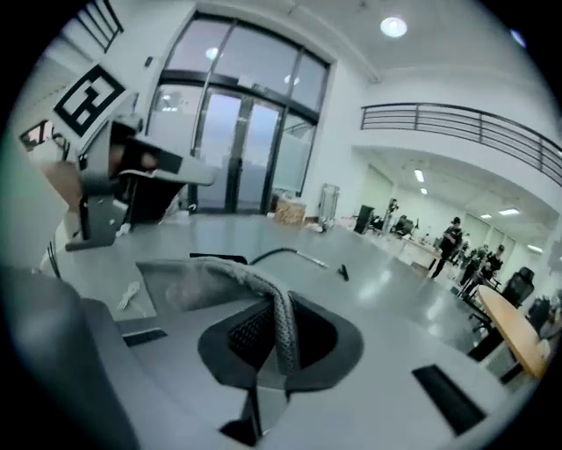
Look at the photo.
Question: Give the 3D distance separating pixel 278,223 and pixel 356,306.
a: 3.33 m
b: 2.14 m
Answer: b

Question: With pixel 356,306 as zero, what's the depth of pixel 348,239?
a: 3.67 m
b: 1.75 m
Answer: b

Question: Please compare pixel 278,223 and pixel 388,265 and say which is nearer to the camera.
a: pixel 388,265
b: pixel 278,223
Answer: a

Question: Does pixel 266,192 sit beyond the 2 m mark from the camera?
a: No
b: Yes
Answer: b

